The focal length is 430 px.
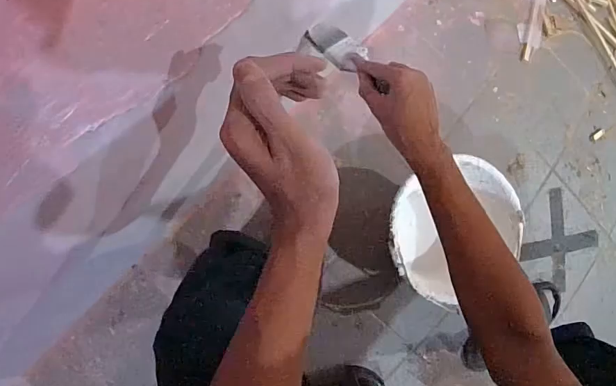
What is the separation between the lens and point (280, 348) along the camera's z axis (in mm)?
319

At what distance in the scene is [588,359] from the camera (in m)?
0.61

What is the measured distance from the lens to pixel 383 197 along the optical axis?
0.99 m

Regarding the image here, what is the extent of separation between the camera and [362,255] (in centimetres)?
98.0

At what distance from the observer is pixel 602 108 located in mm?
1094

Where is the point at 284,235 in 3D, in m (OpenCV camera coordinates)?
(-0.017, 0.031, 0.314)

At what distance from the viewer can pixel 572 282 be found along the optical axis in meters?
1.03

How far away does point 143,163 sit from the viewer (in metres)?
0.47

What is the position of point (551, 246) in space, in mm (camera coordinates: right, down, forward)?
(668, 170, 1035)

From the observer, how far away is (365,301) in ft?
3.20

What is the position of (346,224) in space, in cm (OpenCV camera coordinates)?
(8.9, 7.4, 99.3)

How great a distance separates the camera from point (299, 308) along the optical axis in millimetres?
322
